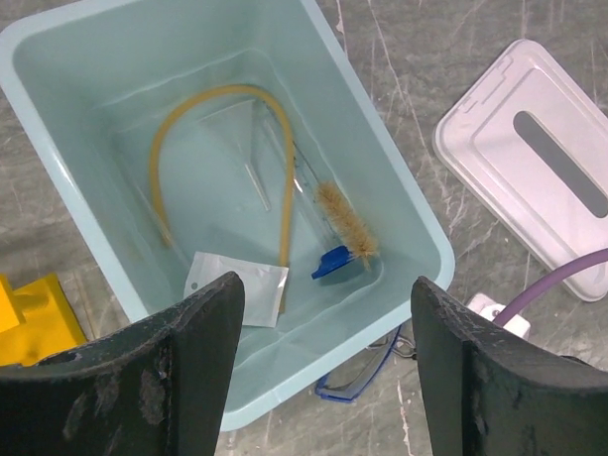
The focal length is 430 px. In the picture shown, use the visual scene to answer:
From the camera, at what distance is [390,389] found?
0.432 meters

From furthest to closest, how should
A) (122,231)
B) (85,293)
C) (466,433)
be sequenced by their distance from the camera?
(85,293) → (122,231) → (466,433)

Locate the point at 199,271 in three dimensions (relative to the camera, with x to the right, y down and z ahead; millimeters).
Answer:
(-86, 36, 368)

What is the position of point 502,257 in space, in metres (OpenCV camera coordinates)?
(0.230, 0.034, 0.477)

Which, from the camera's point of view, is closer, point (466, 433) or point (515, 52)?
point (466, 433)

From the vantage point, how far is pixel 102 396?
6.5 centimetres

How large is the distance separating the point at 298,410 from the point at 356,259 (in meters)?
0.157

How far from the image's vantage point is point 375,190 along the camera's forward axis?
1.157ft

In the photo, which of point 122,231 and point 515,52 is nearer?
point 122,231

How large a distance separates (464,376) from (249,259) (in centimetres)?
35.5

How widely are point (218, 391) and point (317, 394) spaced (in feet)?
1.045

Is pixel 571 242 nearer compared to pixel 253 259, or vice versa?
pixel 253 259

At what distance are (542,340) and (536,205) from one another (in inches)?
6.19

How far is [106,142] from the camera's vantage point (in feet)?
1.362

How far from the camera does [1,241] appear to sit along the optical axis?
0.394m

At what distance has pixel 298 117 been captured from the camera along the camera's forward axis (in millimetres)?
422

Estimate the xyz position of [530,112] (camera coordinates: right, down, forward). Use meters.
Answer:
(0.275, -0.141, 0.495)

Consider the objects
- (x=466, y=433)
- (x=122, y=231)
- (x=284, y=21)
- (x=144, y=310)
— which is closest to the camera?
(x=466, y=433)

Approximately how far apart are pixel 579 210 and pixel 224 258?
0.419m

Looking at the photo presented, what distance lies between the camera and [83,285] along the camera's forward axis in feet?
1.312

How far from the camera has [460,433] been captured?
83 millimetres

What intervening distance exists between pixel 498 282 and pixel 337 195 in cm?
22.3

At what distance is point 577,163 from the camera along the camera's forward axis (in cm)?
49.6
